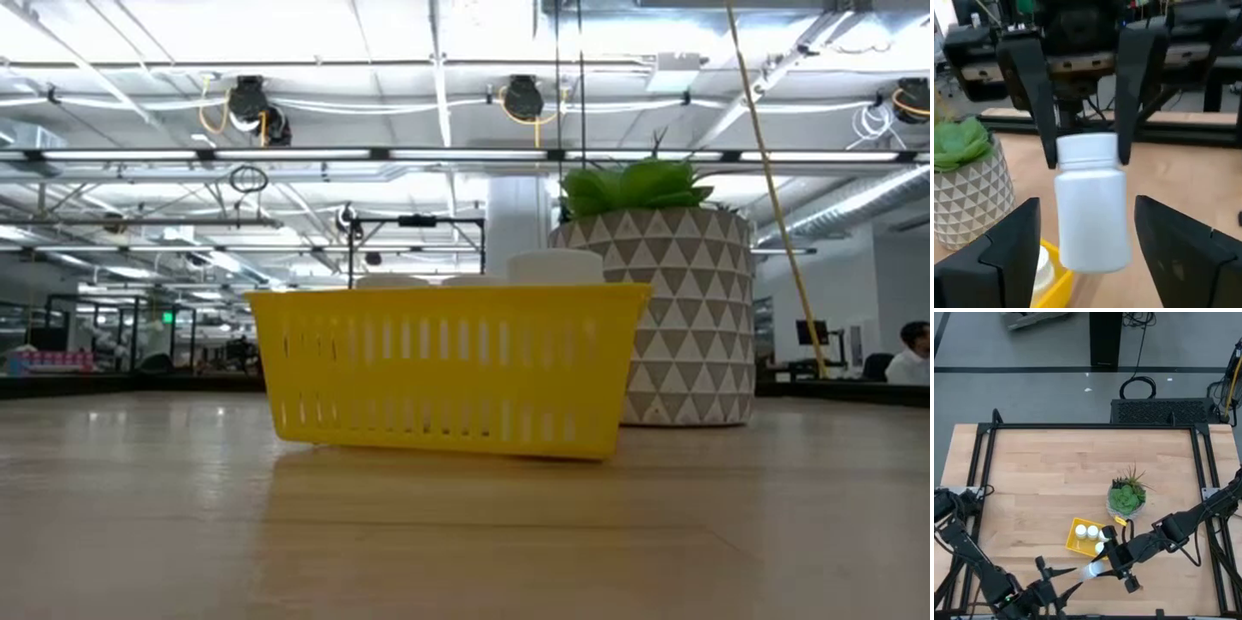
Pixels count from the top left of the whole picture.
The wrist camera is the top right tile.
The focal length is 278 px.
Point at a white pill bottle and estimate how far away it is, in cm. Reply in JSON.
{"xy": [1092, 215], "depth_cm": 13.9}
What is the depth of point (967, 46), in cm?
18.4
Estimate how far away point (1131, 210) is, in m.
0.410
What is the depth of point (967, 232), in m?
0.365
